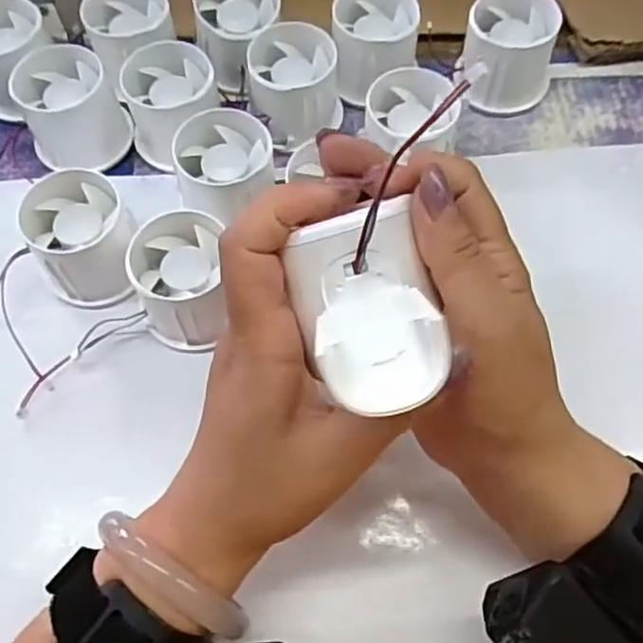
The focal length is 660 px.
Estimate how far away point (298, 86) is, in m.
0.362
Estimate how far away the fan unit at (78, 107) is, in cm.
38.5
